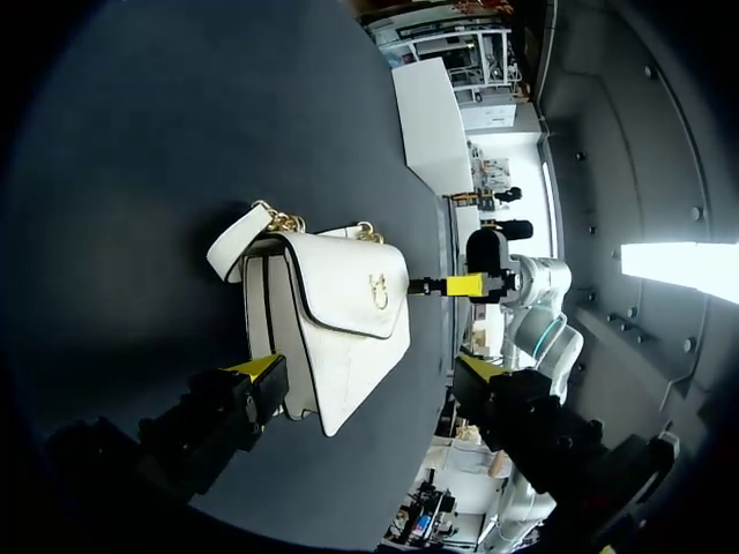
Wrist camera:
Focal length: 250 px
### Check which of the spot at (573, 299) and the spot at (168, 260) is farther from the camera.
the spot at (573, 299)

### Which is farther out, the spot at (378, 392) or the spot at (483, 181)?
the spot at (483, 181)

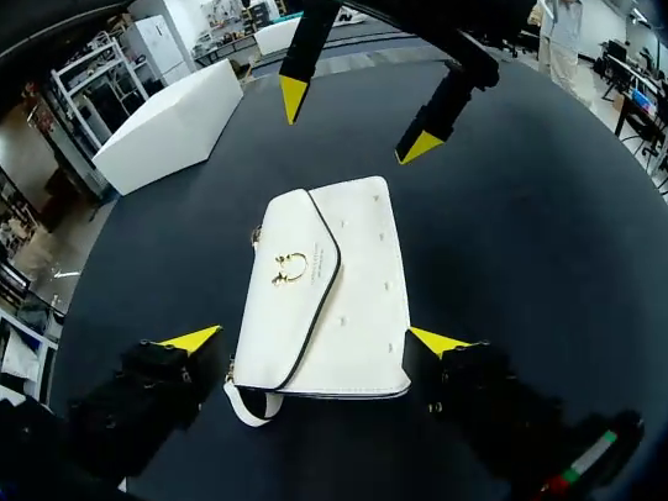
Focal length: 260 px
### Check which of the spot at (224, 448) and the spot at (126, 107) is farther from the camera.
the spot at (126, 107)

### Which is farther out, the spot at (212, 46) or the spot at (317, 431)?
the spot at (212, 46)

